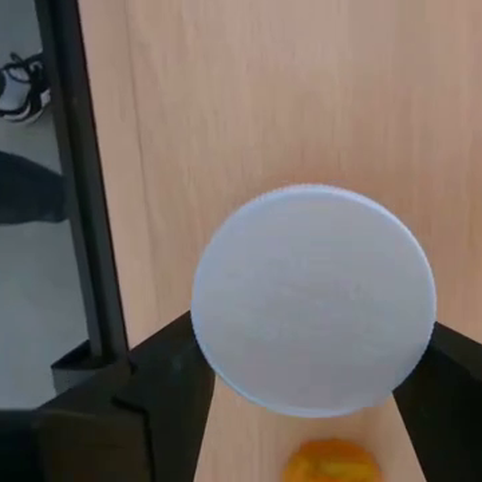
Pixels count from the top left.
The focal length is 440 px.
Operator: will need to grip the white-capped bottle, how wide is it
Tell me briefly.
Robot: 4.4 cm wide.
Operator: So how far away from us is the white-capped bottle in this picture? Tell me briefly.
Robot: Around 7.6 cm.
